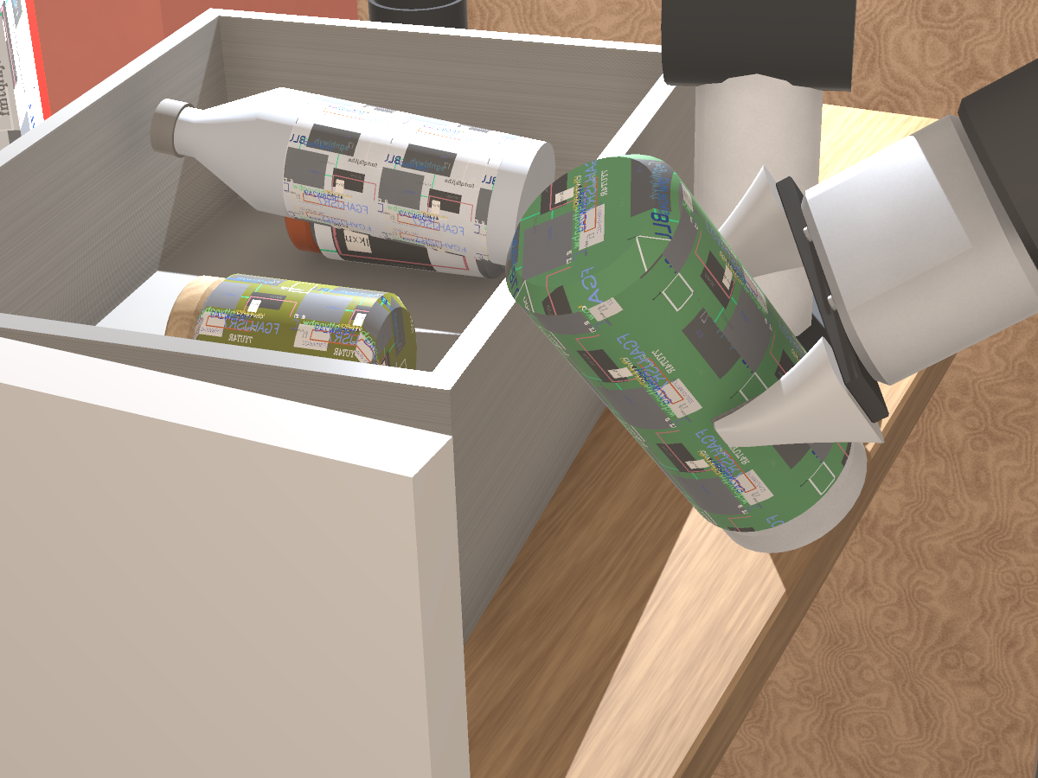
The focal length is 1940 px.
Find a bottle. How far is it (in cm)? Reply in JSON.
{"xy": [365, 168], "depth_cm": 99.0}
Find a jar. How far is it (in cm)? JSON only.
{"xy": [675, 345], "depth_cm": 59.2}
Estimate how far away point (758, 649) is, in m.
0.79
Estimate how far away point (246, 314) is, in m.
0.91
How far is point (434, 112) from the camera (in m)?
1.12
